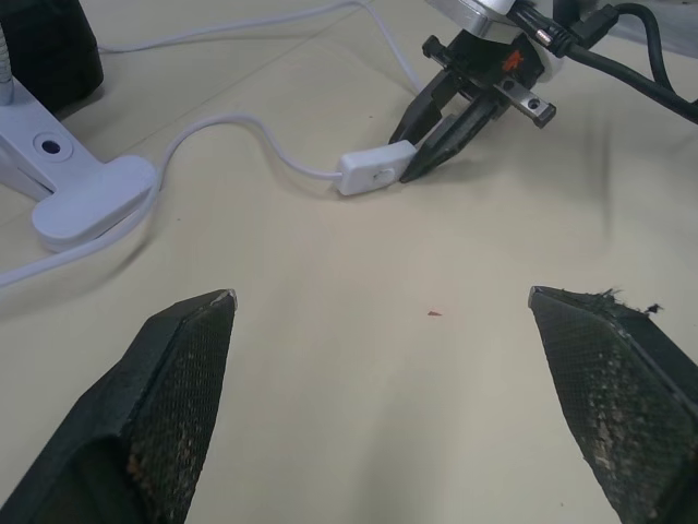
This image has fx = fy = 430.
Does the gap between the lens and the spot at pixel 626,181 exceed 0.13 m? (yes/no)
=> yes
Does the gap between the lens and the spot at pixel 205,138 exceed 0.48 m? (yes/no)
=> no
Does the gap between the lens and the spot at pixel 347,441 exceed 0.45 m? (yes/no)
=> no
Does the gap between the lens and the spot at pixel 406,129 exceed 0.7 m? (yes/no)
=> no
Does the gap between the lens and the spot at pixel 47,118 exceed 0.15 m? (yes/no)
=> yes
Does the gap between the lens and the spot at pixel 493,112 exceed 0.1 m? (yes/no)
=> yes
